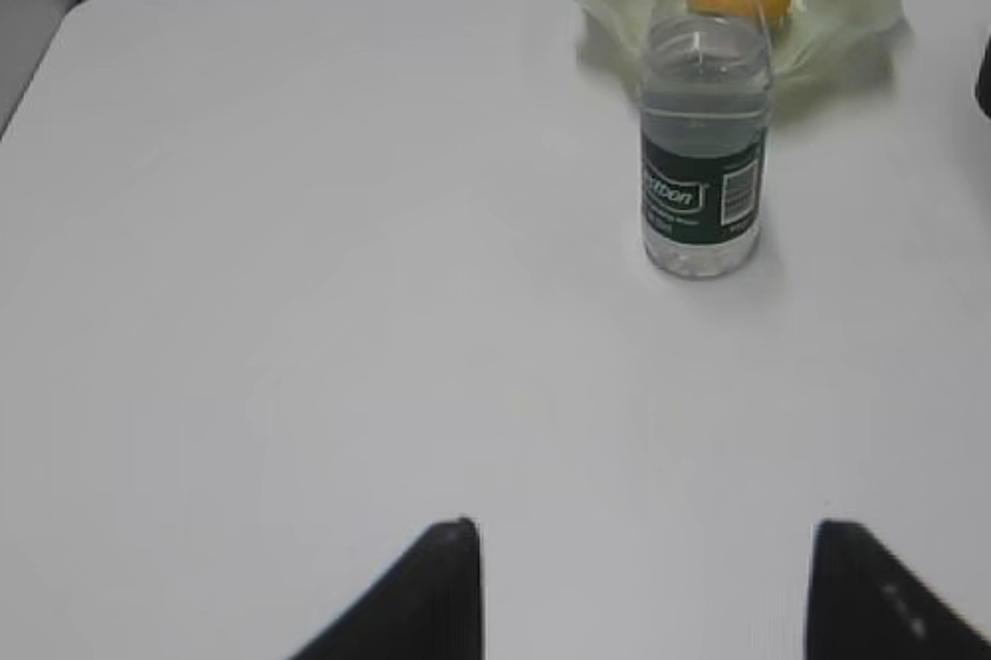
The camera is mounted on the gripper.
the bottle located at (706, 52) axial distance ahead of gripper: 31.4 cm.
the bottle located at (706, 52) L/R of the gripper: Right.
